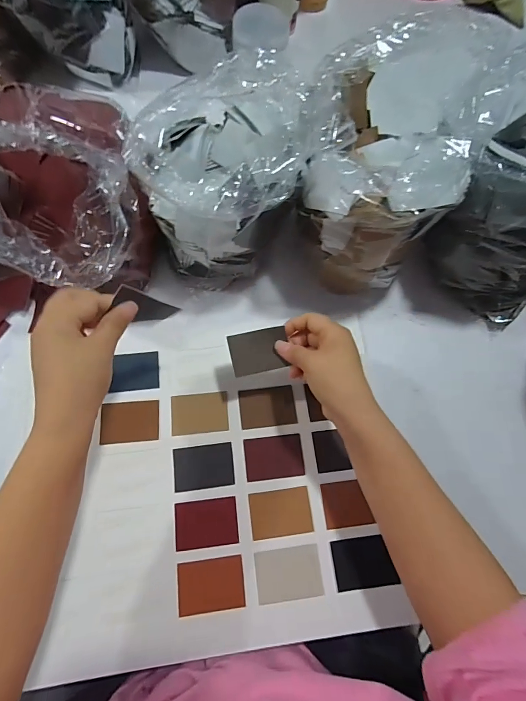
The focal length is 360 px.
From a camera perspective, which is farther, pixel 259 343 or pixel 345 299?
pixel 345 299

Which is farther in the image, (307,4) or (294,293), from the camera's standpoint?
(307,4)

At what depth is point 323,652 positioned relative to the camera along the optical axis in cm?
39.7

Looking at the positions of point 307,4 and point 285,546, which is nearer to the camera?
point 285,546

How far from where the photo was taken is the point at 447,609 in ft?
0.944

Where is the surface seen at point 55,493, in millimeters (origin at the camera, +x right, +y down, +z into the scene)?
(-157, 108, 270)

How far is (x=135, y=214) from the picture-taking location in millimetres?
378

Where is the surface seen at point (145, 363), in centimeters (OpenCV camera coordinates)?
(-14.7, 1.6, 44.8)

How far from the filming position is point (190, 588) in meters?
0.371

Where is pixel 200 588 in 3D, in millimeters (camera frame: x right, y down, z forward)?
(-65, 247, 371)

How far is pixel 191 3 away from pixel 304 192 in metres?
0.414

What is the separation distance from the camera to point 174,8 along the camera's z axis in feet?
1.789

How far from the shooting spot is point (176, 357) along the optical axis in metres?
0.453

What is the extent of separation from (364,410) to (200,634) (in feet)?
0.912

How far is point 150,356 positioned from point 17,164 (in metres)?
0.272

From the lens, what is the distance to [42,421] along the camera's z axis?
27.3 cm

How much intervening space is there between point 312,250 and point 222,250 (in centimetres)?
14.0

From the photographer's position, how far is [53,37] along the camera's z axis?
21.51 inches

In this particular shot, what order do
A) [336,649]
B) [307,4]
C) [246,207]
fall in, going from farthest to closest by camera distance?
1. [307,4]
2. [336,649]
3. [246,207]

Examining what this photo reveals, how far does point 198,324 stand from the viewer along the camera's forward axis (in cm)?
46.4

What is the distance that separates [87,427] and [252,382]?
20.6cm

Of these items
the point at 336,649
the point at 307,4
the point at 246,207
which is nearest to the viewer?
the point at 246,207

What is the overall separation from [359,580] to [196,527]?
181 mm
